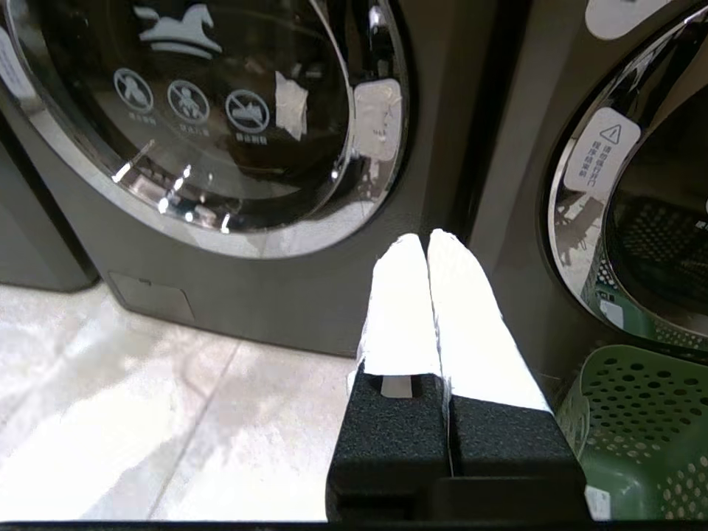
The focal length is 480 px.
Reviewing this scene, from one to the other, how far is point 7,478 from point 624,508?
1077 mm

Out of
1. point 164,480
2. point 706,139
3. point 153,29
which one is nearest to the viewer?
point 706,139

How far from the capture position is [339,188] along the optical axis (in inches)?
25.83

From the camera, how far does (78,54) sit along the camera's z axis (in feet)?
1.981

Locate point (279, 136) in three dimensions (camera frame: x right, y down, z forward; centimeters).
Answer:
(-9.4, -16.7, 62.3)

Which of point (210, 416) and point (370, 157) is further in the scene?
point (210, 416)

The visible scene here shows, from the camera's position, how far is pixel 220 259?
83.5cm

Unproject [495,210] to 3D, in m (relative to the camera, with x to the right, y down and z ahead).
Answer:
(0.185, -0.072, 0.611)

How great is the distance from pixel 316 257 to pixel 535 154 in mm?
376

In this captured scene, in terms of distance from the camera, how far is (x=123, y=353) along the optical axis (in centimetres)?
100.6

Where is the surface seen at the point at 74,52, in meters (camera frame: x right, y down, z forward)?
(-0.338, -0.259, 0.603)

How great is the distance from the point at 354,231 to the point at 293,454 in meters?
0.437

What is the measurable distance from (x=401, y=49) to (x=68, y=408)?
2.877 ft

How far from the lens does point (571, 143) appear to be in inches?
19.66

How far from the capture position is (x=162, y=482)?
841 mm

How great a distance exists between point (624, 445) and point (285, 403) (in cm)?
63.2

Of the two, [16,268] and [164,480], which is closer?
[164,480]

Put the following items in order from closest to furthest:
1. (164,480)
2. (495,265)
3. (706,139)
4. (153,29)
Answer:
(706,139)
(153,29)
(495,265)
(164,480)

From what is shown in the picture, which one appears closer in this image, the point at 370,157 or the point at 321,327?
the point at 370,157

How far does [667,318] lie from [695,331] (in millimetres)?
48

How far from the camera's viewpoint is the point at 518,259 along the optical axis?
25.37 inches

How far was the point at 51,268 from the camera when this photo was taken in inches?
40.40

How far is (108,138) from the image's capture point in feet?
2.289
